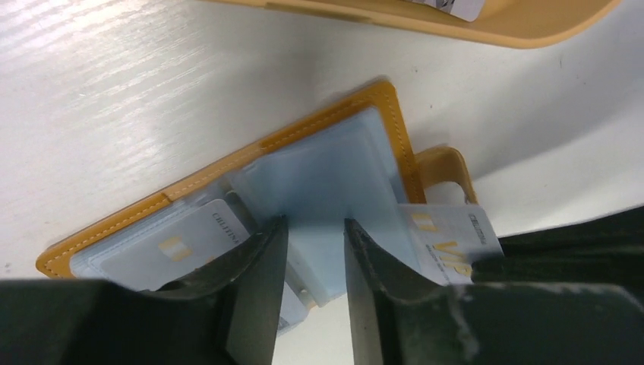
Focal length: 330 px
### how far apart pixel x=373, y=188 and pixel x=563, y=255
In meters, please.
Roughly 0.074 m.

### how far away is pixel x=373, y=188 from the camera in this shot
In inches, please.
It's 5.8 in away.

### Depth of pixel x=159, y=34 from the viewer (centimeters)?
Maybe 10.5 cm.

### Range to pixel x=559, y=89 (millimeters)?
Depth: 159 mm.

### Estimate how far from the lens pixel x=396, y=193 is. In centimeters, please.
Its depth is about 15.7 cm.

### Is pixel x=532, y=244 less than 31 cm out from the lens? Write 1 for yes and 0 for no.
1

